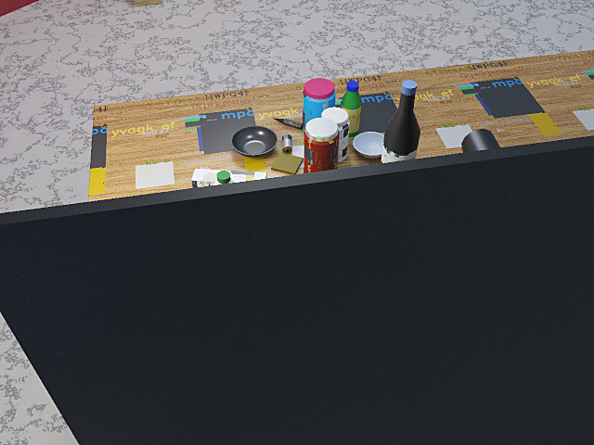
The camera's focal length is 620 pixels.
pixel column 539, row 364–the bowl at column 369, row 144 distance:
0.67 metres
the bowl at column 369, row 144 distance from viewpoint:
1.58 metres
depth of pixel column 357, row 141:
1.57 metres
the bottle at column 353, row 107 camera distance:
1.54 metres
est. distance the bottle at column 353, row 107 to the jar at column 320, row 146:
0.21 metres
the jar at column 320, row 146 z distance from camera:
1.39 metres
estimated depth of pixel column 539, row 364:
1.24 metres
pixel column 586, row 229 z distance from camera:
0.94 metres
